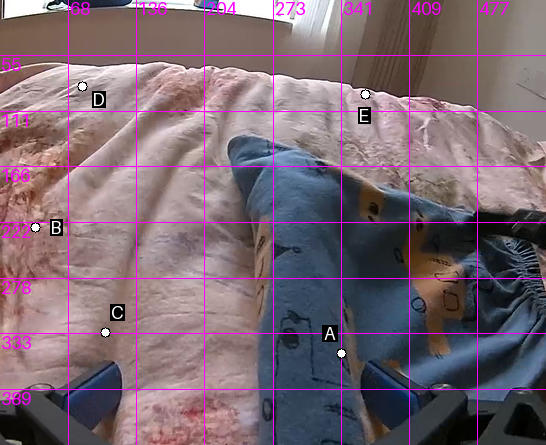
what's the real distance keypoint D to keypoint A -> 34.5 centimetres
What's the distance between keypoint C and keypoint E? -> 45.7 centimetres
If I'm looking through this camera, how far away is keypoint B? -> 18.5 centimetres
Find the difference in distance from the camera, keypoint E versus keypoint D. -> 16.3 centimetres
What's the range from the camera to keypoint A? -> 14.0 centimetres
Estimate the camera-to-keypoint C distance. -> 14.8 centimetres
